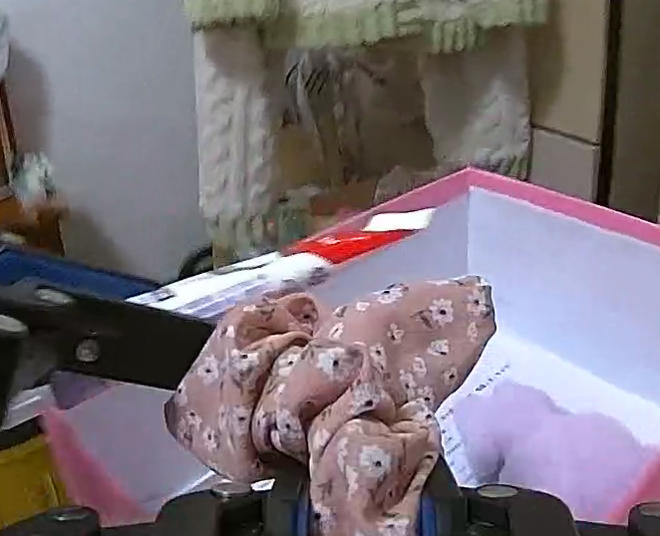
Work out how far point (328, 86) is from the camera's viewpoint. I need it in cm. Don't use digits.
One hundred fifty-eight centimetres.
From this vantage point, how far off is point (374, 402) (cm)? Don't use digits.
Twelve centimetres.
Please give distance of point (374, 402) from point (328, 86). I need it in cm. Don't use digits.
One hundred fifty-two centimetres.
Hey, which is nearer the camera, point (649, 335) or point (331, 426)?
Point (331, 426).
